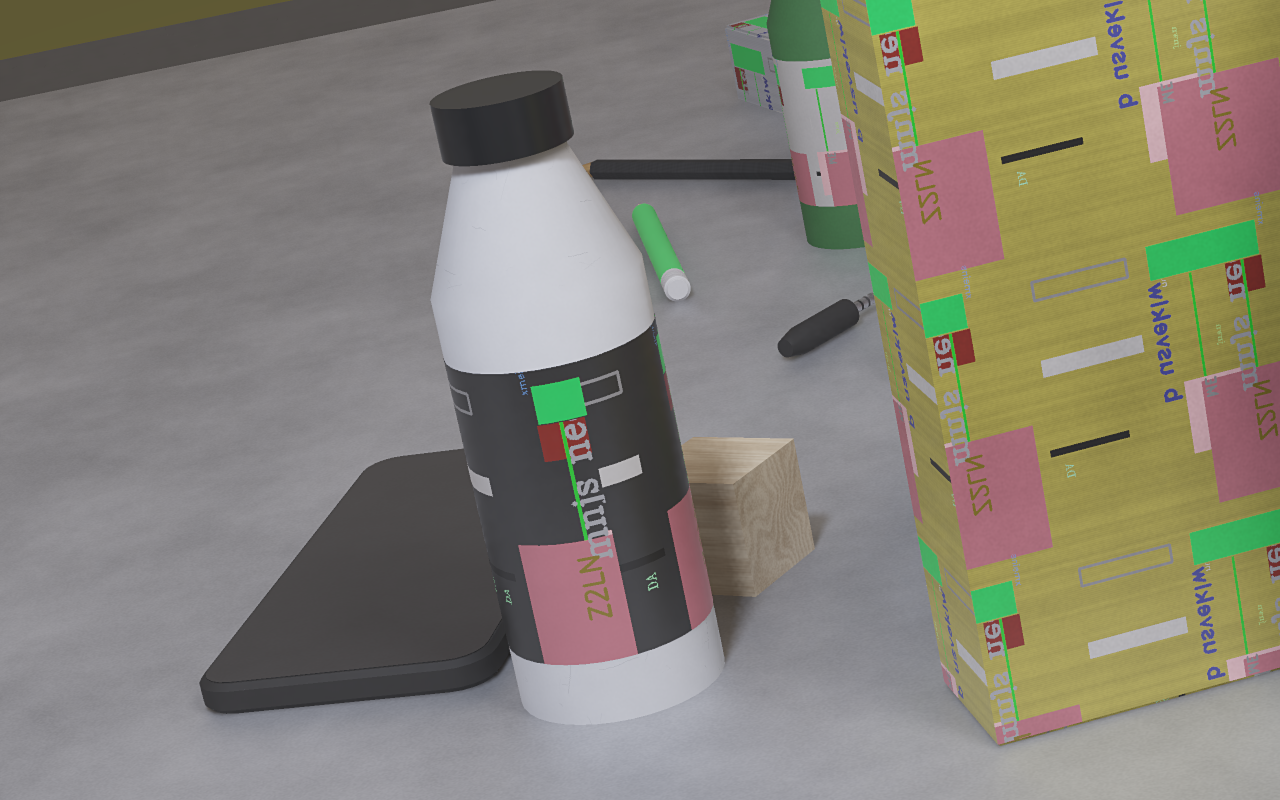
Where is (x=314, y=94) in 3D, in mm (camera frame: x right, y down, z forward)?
(-151, -142, 1488)

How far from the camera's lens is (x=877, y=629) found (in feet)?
2.452

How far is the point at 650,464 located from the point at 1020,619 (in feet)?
0.316

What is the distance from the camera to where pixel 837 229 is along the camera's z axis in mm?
1059

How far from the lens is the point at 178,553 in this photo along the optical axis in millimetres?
899

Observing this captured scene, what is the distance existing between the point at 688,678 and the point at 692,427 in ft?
0.636

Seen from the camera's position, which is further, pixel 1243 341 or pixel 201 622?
pixel 201 622

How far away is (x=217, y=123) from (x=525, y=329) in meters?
0.796

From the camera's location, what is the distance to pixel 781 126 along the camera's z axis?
1.244 metres

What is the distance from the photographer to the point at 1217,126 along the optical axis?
64.7 cm

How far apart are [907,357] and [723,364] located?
30.2 centimetres

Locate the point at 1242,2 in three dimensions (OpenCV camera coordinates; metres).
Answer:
(0.121, -0.080, 0.641)

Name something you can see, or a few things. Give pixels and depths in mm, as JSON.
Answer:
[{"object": "pen", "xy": [661, 253], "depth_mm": 1068}, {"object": "block", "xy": [747, 510], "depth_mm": 778}]

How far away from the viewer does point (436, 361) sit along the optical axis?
1.030m

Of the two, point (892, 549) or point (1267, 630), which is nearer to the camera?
point (1267, 630)

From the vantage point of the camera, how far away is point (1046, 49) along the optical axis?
2.083 ft

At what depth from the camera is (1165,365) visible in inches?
25.91

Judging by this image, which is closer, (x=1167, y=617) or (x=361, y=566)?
(x=1167, y=617)
